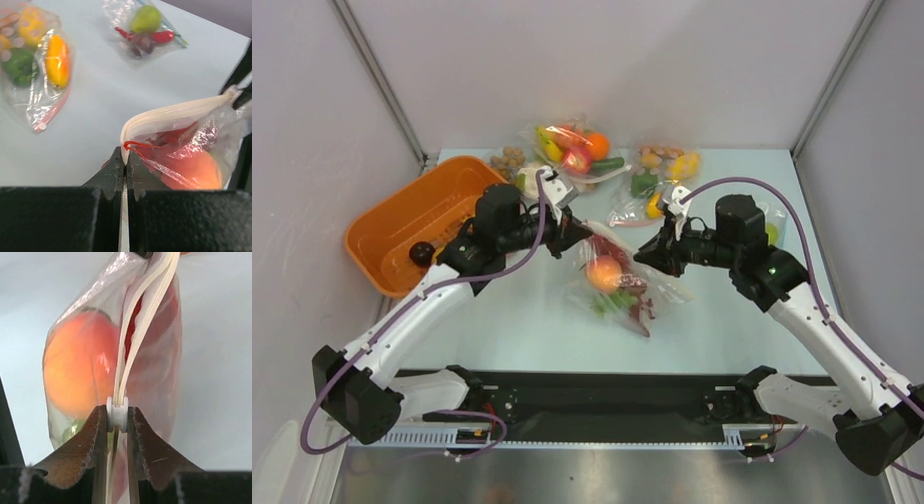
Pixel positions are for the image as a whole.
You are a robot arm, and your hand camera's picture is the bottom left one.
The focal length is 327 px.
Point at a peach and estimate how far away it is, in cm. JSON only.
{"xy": [80, 360], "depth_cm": 21.3}
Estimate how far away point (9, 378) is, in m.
0.483
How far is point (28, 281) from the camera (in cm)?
54.0
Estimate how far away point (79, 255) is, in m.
0.543
